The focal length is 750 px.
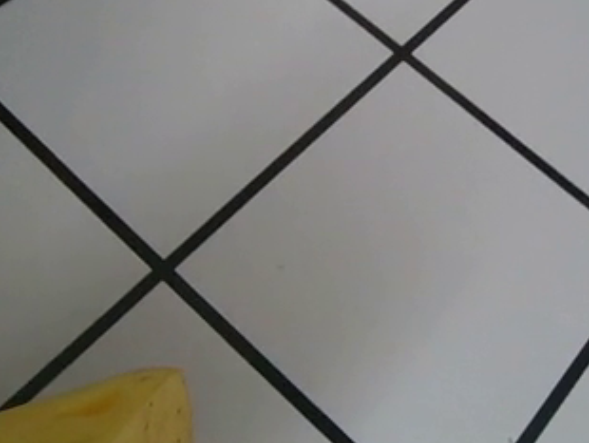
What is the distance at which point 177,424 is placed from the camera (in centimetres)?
9.6

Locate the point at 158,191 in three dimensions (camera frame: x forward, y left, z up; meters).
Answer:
(0.217, 0.037, 0.009)

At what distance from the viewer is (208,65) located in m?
0.233

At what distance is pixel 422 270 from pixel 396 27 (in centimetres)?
8.3

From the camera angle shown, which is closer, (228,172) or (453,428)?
(453,428)

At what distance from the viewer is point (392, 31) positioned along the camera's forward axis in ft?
0.789

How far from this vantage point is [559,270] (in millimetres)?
211

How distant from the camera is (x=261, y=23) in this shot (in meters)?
0.239

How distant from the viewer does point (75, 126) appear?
0.224 m

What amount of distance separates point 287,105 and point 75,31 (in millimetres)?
69

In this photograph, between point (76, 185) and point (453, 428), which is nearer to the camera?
point (453, 428)

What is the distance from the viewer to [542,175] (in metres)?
0.222

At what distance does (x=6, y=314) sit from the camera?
0.204 meters

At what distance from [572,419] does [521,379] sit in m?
0.017

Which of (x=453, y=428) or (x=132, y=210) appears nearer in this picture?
(x=453, y=428)

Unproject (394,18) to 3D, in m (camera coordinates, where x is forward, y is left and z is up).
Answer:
(0.242, -0.033, 0.067)

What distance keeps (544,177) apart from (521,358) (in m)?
0.056

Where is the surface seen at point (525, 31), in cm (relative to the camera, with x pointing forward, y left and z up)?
(24.2, -7.8, 6.4)

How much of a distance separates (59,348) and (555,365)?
0.421 ft

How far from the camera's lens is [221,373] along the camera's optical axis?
0.199 meters

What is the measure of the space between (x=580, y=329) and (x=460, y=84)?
8.4 centimetres
